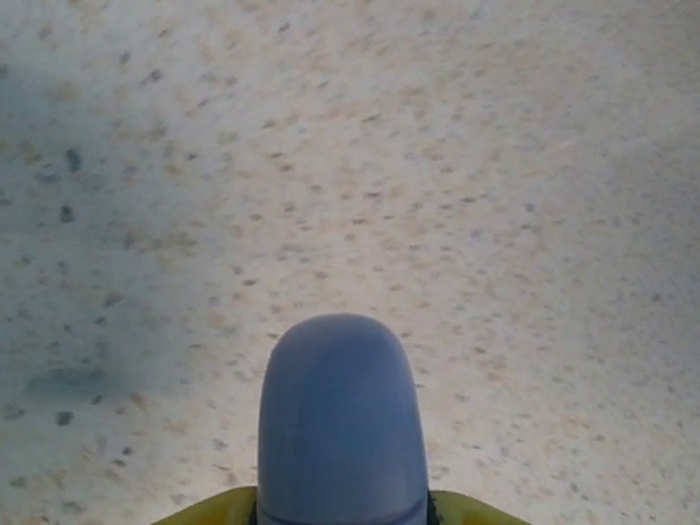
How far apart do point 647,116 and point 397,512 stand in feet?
1.071

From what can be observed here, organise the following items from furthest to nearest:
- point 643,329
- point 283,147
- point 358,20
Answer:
1. point 643,329
2. point 358,20
3. point 283,147

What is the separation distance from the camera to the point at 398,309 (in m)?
0.186

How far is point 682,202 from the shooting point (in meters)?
0.353

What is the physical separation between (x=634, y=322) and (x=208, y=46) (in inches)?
8.78

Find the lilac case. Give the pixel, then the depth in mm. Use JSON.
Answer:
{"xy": [341, 477], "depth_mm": 70}

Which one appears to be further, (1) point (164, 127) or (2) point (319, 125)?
(2) point (319, 125)

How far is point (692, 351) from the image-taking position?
0.326m

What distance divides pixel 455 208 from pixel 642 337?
0.136 m

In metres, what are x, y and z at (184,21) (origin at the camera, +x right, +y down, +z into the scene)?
(-0.040, -0.058, 0.155)

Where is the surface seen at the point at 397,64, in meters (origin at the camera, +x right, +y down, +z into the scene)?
(0.015, -0.063, 0.207)

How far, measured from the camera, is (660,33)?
14.76 inches

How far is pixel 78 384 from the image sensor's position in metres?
0.122

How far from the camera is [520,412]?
21.7cm

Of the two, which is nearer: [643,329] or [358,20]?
[358,20]

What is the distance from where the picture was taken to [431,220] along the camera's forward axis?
0.668ft

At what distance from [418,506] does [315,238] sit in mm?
104

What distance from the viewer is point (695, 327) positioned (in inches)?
13.18
